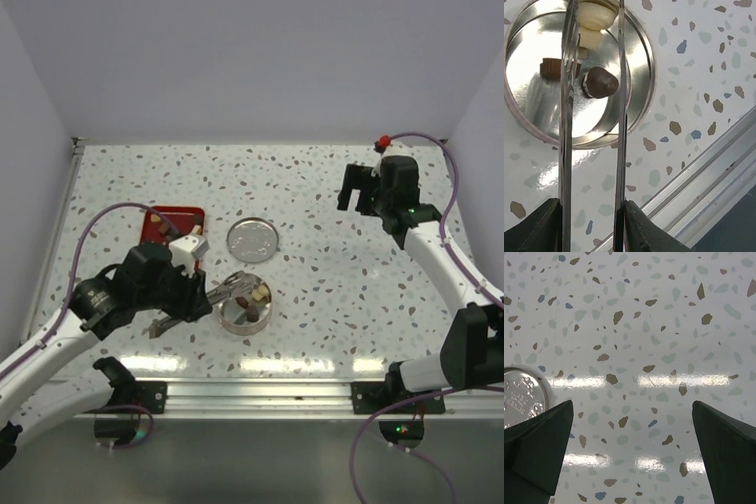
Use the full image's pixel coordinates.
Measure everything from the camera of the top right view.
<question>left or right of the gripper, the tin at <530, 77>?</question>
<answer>Left for the tin at <530, 77>.</answer>
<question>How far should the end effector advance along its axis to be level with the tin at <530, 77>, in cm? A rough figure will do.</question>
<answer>Estimated 16 cm.</answer>
